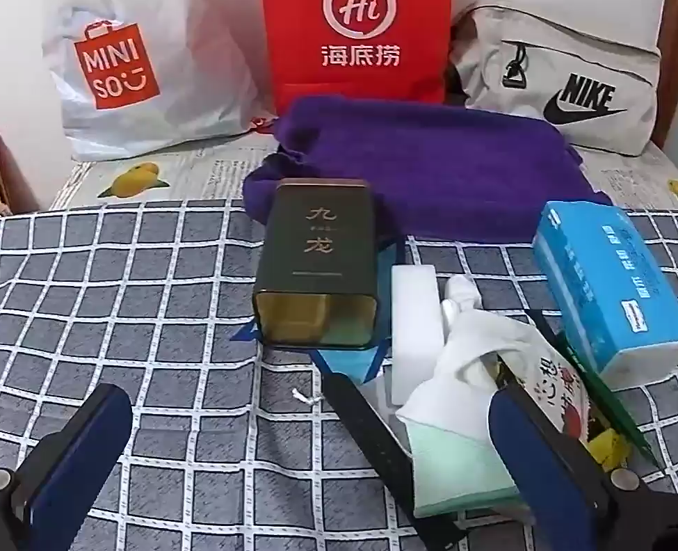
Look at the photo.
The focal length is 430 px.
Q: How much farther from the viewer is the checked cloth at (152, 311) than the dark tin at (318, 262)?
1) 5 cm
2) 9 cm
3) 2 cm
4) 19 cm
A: 1
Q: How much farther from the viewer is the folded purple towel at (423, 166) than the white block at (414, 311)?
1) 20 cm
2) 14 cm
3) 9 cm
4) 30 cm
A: 1
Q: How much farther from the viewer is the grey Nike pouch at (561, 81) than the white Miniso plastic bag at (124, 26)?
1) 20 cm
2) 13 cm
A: 2
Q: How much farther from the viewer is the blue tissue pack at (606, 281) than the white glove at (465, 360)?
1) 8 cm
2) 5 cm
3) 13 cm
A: 2
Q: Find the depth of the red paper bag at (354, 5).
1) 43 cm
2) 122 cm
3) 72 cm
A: 1
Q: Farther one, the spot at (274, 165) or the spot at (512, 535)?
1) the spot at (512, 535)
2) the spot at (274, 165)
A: 2
